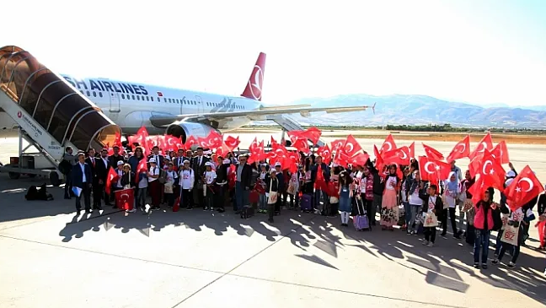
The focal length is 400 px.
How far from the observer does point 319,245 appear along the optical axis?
8.07 metres

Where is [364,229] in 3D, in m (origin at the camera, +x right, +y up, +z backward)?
(2.18, -1.79, -9.50)

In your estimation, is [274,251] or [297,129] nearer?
[274,251]

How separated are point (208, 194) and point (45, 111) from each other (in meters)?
7.18

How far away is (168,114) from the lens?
2343 centimetres

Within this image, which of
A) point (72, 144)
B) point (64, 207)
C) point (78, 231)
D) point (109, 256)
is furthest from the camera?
point (72, 144)

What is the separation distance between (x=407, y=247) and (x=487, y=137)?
12.1 feet

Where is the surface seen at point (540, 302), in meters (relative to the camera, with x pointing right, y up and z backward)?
(3.80, -2.11, -5.61)

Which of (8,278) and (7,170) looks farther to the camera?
(7,170)

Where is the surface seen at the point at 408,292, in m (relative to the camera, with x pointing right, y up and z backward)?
(1.98, -2.02, -5.83)

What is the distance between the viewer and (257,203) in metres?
11.7

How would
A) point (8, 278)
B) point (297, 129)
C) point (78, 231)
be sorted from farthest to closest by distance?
1. point (297, 129)
2. point (78, 231)
3. point (8, 278)

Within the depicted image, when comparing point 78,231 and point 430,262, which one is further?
point 78,231

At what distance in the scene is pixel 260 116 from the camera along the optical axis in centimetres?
2498

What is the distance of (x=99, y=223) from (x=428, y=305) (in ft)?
24.3

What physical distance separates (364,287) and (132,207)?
7.17m

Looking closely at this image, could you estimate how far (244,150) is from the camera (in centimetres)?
2918

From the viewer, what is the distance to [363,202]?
9.75m

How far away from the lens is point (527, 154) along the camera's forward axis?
3190 cm

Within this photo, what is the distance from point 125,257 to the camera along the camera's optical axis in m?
7.06

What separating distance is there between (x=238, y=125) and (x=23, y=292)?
22987 mm

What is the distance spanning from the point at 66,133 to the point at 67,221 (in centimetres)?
524

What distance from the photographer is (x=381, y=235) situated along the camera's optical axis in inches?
357
